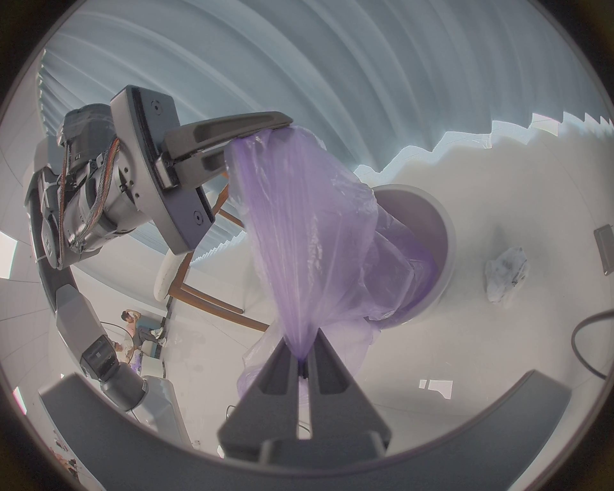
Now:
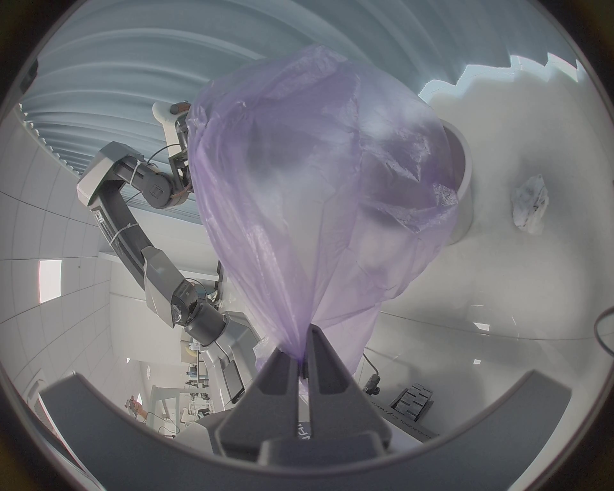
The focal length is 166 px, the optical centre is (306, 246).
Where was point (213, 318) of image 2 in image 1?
[131, 382]
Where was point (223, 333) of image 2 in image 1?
[141, 403]
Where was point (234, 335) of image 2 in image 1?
[152, 410]
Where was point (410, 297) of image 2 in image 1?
[369, 377]
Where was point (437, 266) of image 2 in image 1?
[401, 346]
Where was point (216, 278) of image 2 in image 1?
[164, 313]
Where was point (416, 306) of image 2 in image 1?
[375, 388]
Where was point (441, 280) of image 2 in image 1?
[405, 361]
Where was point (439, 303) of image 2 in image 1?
[401, 385]
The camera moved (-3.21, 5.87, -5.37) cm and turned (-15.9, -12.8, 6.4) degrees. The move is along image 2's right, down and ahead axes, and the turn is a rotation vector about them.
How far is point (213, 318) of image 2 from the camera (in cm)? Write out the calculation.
Same point in image 1: (131, 382)
Lens distortion: too large to triangulate
Depth ≈ 31.8 cm
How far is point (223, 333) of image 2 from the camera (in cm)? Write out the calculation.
Same point in image 1: (141, 403)
Lens distortion: too large to triangulate
Depth ≈ 31.2 cm
